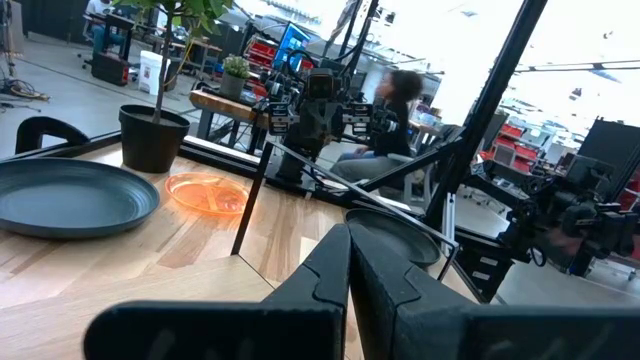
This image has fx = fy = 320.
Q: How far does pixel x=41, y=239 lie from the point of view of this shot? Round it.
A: 35 cm
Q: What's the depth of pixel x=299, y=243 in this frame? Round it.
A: 54 cm
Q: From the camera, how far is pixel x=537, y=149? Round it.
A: 431 cm
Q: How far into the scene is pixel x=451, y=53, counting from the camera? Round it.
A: 451 cm
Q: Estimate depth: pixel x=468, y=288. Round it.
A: 59 cm
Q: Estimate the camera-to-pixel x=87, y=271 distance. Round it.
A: 33 cm
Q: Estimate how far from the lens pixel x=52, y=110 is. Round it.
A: 313 cm
